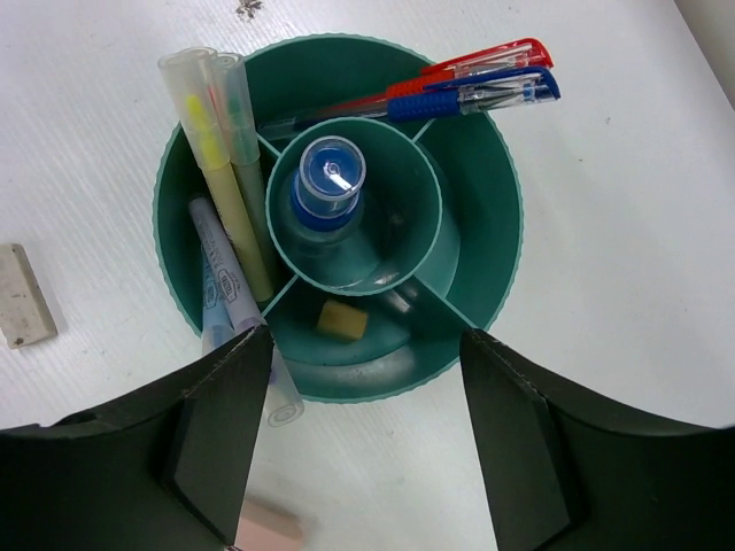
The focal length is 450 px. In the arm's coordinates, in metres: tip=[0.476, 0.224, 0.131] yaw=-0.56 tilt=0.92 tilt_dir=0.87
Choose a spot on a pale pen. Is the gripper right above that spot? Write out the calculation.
Pale pen: pixel (230, 288)
Going straight down, the gripper lands at: (329, 318)
Error right in the image: about -0.047 m
Error up in the image: about 0.017 m
Image right, in the arm's axes = (cos(yaw), sin(yaw)) = (cos(-0.56), sin(-0.56)) = (0.847, -0.531)
Image up, in the arm's axes = (-sin(yaw), cos(yaw)) = (0.531, 0.847)
Move = error right * image right + error up * image up = -0.047 * (0.847, -0.531) + 0.017 * (0.531, 0.847) = (-0.031, 0.039) m
Target = tip + move = (0.476, 0.224) + (-0.031, 0.039) = (0.445, 0.263) m
Distance to move = sqrt((-0.031)^2 + 0.039^2) = 0.050 m
Lined up (within 0.02 m)? 0.050 >= 0.02, so no
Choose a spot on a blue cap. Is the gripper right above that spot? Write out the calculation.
Blue cap: pixel (329, 183)
Going straight down, the gripper lands at: (329, 318)
Error right in the image: about -0.012 m
Error up in the image: about 0.048 m
Image right, in the arm's axes = (cos(yaw), sin(yaw)) = (cos(-0.56), sin(-0.56)) = (0.847, -0.531)
Image up, in the arm's axes = (-sin(yaw), cos(yaw)) = (0.531, 0.847)
Move = error right * image right + error up * image up = -0.012 * (0.847, -0.531) + 0.048 * (0.531, 0.847) = (0.015, 0.047) m
Target = tip + move = (0.476, 0.224) + (0.015, 0.047) = (0.491, 0.271) m
Distance to move = sqrt(0.015^2 + 0.047^2) = 0.049 m
Lined up (within 0.02 m)? 0.049 >= 0.02, so no
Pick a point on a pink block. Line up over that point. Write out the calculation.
Pink block: pixel (270, 529)
Going straight down, the gripper lands at: (329, 318)
Error right in the image: about -0.035 m
Error up in the image: about -0.113 m
Image right, in the arm's axes = (cos(yaw), sin(yaw)) = (cos(-0.56), sin(-0.56)) = (0.847, -0.531)
Image up, in the arm's axes = (-sin(yaw), cos(yaw)) = (0.531, 0.847)
Move = error right * image right + error up * image up = -0.035 * (0.847, -0.531) + (-0.113) * (0.531, 0.847) = (-0.090, -0.077) m
Target = tip + move = (0.476, 0.224) + (-0.090, -0.077) = (0.386, 0.147) m
Distance to move = sqrt((-0.090)^2 + (-0.077)^2) = 0.118 m
Lined up before moving (within 0.02 m)? 0.118 >= 0.02, so no
